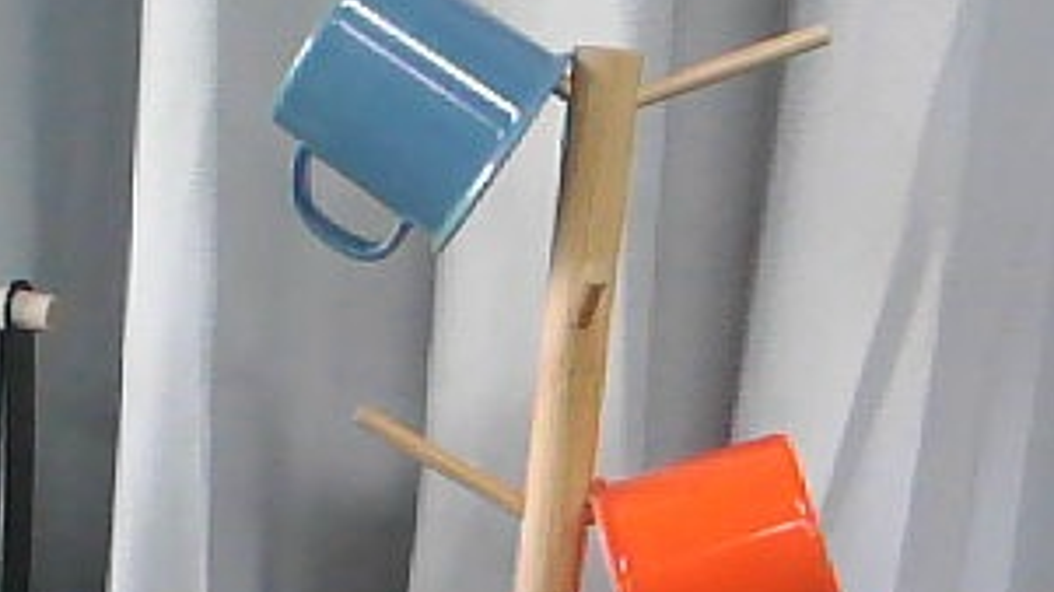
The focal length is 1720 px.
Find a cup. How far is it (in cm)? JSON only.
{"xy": [411, 89], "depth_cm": 50.5}
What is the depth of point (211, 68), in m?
0.698
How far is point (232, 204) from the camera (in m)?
0.720
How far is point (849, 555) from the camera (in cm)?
71.8
